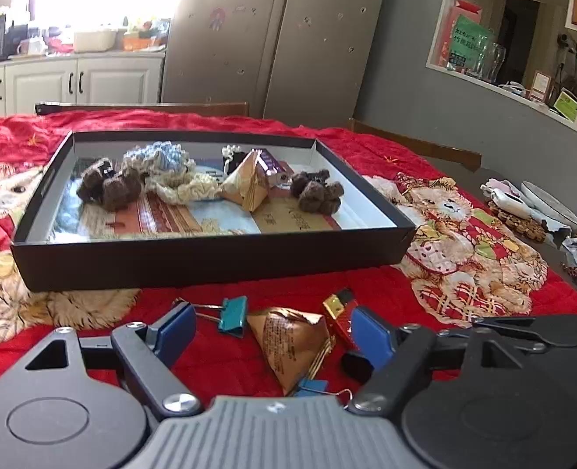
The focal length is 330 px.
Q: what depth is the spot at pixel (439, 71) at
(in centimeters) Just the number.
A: 111.4
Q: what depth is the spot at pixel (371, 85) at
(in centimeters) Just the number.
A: 149.1
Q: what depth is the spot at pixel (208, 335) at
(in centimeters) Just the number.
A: 19.0
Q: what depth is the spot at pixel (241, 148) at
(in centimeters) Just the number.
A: 40.1
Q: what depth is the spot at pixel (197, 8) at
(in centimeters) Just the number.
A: 103.1
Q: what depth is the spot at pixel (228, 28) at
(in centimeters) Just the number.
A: 112.4
